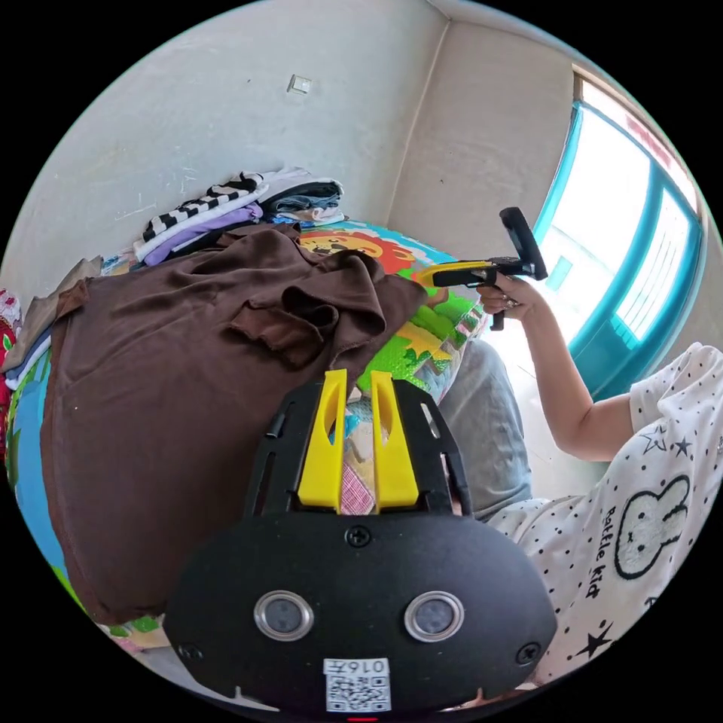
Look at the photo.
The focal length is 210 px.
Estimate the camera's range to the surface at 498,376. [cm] Approximately 48.6 centimetres
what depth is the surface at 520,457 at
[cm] Approximately 40.9 centimetres
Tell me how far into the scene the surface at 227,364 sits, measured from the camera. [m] Approximately 0.235 metres
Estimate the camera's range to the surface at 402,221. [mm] Approximately 1719 millimetres
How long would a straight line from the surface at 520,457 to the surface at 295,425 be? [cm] Approximately 55.2 centimetres
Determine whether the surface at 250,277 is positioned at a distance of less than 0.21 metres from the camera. Nope
